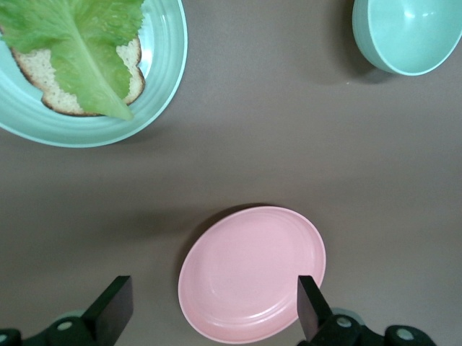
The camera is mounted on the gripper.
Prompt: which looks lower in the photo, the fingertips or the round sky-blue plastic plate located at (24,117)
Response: The fingertips

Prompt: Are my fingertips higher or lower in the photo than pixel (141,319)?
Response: Higher

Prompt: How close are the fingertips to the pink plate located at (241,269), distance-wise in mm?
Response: Roughly 217 mm

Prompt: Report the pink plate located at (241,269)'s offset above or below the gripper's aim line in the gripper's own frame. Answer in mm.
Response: 80 mm down

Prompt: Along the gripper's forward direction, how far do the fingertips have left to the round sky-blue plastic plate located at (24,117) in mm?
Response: Roughly 91 mm

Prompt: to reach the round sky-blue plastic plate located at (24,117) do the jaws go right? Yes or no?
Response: No

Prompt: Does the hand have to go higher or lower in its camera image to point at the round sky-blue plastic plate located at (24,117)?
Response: Up

